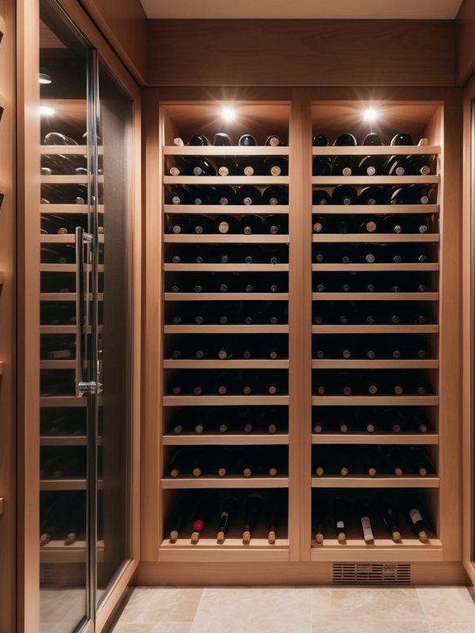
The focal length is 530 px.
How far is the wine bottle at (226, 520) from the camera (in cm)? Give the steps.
Edges: (232, 496), (216, 543)
Actual size ≈ 25.8 cm
Apparent size = √((232 − 216)² + (543 − 496)²) = 50 px
Distance = focal length × actual size / apparent size = 530 × 25.8 / 50 = 273.5 cm
